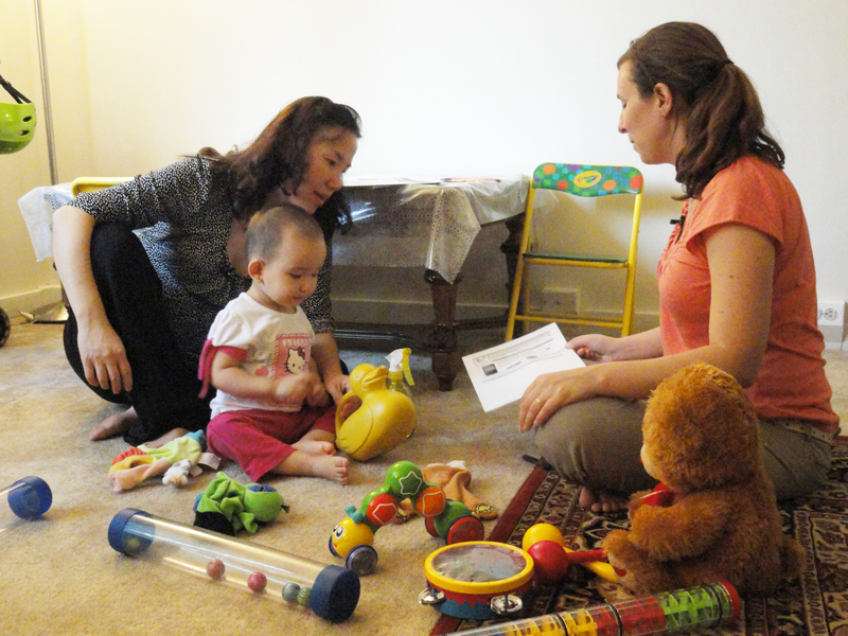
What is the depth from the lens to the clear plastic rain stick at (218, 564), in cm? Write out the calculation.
Edge pixels: (110, 520), (357, 601)
Real span across the view ≈ 34.1 cm
Span in pixels = √((357 - 110)² + (601 - 520)²) = 260 px
Focal length ≈ 710 px
Distance from the camera = focal length · real span / span in pixels = 710 · 34.1 / 260 = 93.1 cm
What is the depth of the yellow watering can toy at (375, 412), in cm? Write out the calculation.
Edge pixels: (366, 363), (366, 460)
Real span across the view ≈ 18.7 cm
Span in pixels = 460 - 363 = 97 px
Distance from the camera = focal length · real span / span in pixels = 710 · 18.7 / 97 = 136.9 cm
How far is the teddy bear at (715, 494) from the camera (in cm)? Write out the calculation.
Edge pixels: (700, 363), (700, 584)
Real span across the view ≈ 25.6 cm
Span in pixels = 584 - 363 = 221 px
Distance from the camera = focal length · real span / span in pixels = 710 · 25.6 / 221 = 82.2 cm
